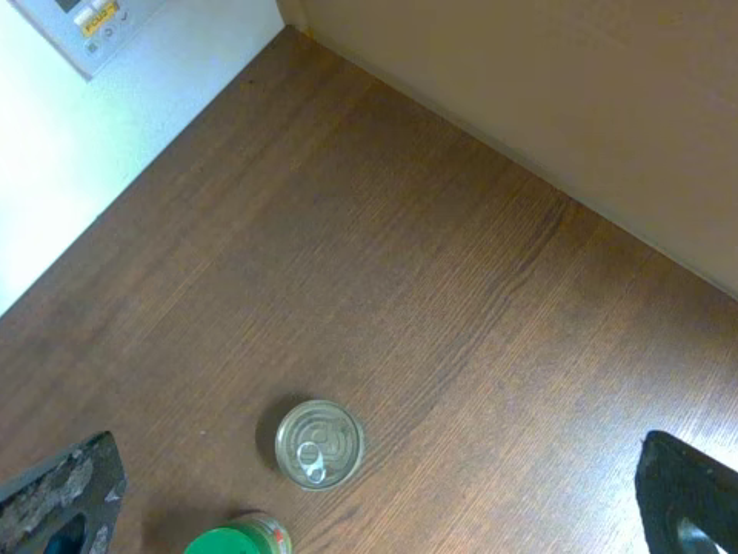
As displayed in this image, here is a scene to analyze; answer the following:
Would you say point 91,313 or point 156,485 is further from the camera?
point 91,313

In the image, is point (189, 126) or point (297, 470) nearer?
point (297, 470)

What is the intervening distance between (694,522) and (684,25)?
1.081ft

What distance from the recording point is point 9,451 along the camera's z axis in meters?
0.497

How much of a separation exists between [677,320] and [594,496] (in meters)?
0.182

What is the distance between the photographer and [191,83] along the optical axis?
558 millimetres

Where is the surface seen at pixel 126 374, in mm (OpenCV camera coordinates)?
(-243, 98, 508)

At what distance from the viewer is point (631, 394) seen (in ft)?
1.476

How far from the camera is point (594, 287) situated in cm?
48.4

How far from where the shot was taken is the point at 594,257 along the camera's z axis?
1.615 ft

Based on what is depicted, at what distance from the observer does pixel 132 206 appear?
22.27 inches

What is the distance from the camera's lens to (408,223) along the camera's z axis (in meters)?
0.525

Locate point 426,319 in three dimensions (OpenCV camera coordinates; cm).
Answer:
(5.7, 4.2, 49.2)

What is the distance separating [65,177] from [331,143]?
0.893ft

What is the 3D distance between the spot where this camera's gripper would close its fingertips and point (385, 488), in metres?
0.387

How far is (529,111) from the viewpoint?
0.455 metres

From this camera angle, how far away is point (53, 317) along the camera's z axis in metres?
0.535

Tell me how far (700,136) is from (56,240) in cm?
60.8

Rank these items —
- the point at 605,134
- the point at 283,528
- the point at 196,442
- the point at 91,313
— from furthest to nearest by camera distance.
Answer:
the point at 91,313 > the point at 196,442 > the point at 283,528 > the point at 605,134

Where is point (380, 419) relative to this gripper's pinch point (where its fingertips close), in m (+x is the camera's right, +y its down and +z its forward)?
(0.009, 0.099, 0.373)

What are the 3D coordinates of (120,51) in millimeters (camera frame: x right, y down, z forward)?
(-229, -208, 463)

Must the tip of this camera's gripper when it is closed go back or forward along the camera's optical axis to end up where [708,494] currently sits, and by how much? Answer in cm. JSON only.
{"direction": "back", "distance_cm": 2.7}

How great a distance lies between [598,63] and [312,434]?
376 mm

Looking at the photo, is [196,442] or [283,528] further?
[196,442]

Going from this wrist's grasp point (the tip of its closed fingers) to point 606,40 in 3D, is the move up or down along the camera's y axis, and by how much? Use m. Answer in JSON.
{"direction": "up", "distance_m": 0.199}

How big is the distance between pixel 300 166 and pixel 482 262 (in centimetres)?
22.6

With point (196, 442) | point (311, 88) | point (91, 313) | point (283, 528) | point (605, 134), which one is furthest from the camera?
point (311, 88)
